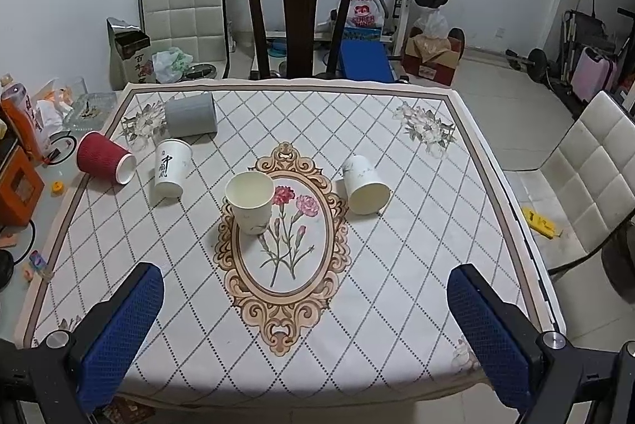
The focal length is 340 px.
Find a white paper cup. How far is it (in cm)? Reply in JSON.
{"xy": [172, 153], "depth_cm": 58.6}
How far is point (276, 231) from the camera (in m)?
0.56
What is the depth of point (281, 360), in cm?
41.1
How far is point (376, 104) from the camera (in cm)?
81.4
